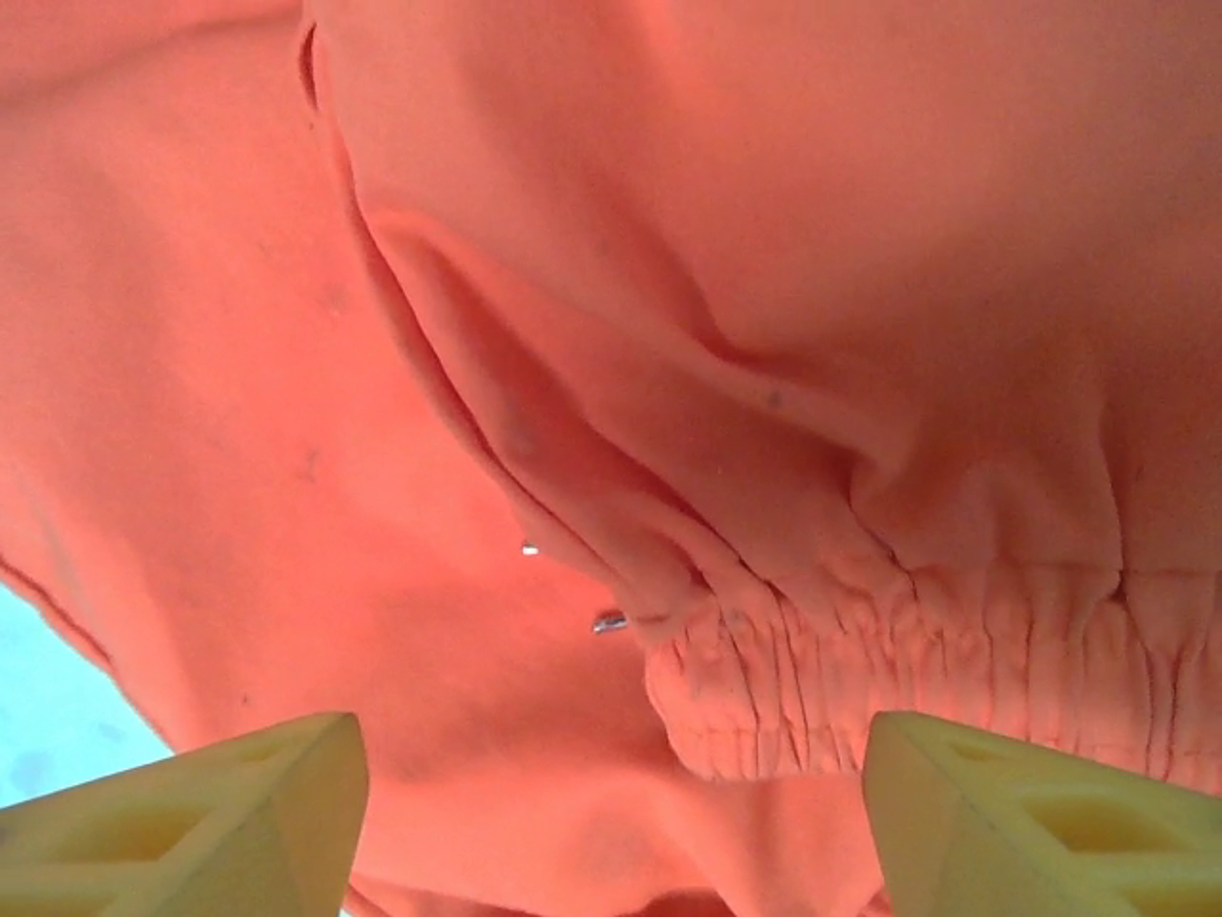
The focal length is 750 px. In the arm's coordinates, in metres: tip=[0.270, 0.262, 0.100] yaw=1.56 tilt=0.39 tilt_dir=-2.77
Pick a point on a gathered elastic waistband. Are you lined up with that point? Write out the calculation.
Gathered elastic waistband: at (898, 669)
Going straight down, the gripper lands at: (653, 632)
Gap right in the image ≈ 0.046 m
Gap up in the image ≈ -0.007 m
Image right, in the arm's axes = (cos(yaw), sin(yaw)) = (cos(1.56), sin(1.56)) = (0.011, 1.000)
Image up, in the arm's axes = (-sin(yaw), cos(yaw)) = (-1.000, 0.011)
Move = gap right * image right + gap up * image up = 0.046 * (0.011, 1.000) + (-0.007) * (-1.000, 0.011) = (0.008, 0.046) m
New position = tip + move = (0.270, 0.262) + (0.008, 0.046) = (0.278, 0.308) m
Length of the move = sqrt(0.008^2 + 0.046^2) = 0.047 m
Lined up (within 0.02 m)? 0.047 >= 0.02, so no
